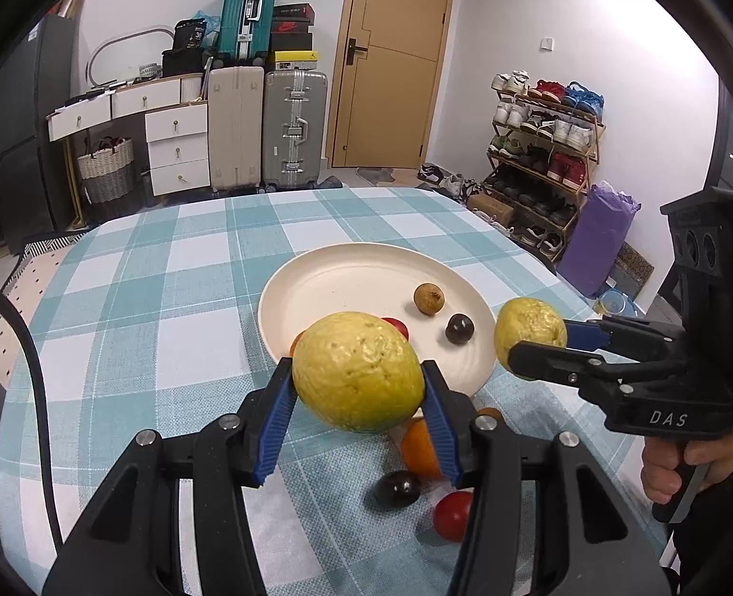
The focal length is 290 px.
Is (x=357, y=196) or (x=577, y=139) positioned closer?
(x=357, y=196)

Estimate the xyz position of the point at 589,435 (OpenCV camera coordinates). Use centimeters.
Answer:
(22.3, 13.9, 20.5)

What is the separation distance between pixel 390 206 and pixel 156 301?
16.68 inches

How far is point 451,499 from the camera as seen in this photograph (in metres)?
0.146

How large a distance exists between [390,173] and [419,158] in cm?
55.1

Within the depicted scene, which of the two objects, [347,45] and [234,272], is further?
[347,45]

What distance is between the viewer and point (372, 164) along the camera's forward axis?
10.357ft

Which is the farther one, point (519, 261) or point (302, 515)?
point (519, 261)

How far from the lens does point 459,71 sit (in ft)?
7.938

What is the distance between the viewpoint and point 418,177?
3.122m

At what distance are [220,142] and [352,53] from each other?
1.743 m

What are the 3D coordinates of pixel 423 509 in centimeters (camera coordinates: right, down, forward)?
(4.0, 14.5, 15.9)

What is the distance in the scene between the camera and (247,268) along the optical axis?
33.6 centimetres

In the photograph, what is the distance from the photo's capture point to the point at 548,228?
5.368 ft

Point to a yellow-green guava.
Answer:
[359, 372]

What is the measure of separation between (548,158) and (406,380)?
6.983 feet

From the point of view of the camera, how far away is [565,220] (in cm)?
151.8

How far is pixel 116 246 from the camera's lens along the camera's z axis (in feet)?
1.068
